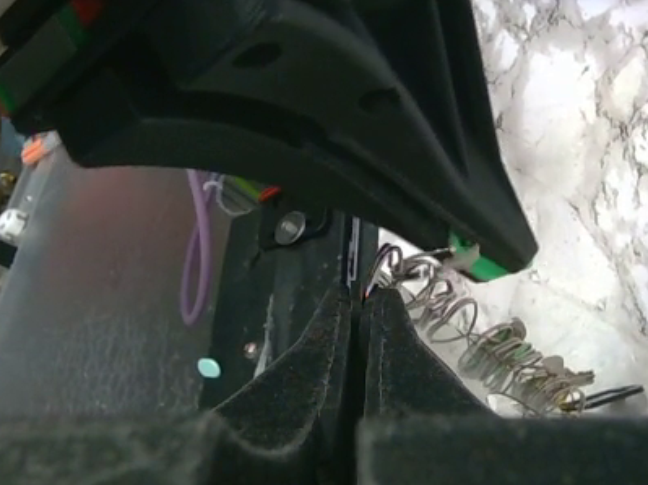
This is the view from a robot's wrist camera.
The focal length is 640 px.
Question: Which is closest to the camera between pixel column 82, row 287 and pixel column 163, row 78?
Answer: pixel column 163, row 78

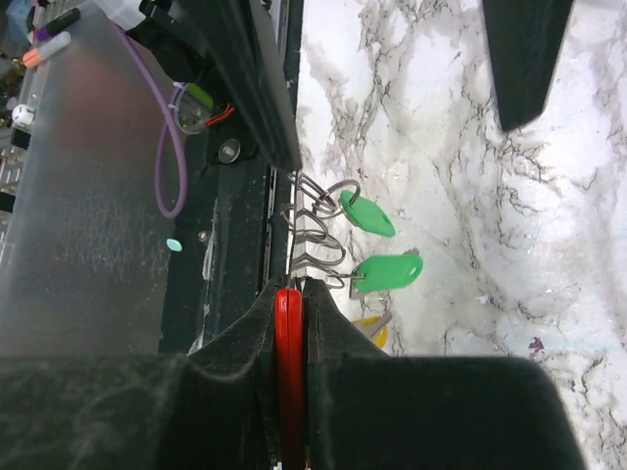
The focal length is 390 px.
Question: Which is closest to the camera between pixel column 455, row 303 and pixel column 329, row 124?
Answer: pixel column 455, row 303

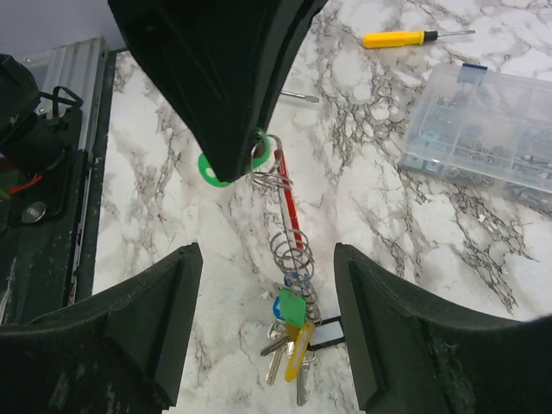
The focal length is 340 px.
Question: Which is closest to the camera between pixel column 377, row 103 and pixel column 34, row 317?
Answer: pixel column 34, row 317

